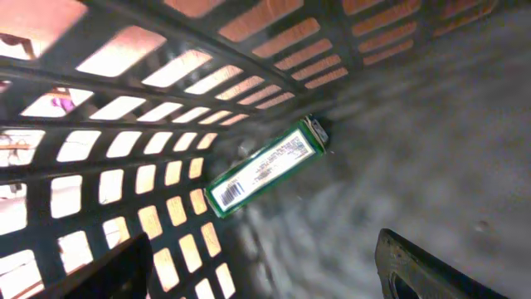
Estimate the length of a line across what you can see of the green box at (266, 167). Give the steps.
Actual size ≈ 2.4 cm
Endpoints: (257, 152), (276, 182)
Size in pixels = √((276 - 257)² + (182 - 152)²) = 36 px
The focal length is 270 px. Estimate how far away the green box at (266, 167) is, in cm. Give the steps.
Depth = focal length × actual size / size in pixels = 270 × 2.4 / 36 = 18.0 cm
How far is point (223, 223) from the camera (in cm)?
22.9
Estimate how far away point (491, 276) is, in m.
0.16
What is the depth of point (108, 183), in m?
0.15
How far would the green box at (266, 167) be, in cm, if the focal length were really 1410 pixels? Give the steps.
Depth = focal length × actual size / size in pixels = 1410 × 2.4 / 36 = 94.0 cm
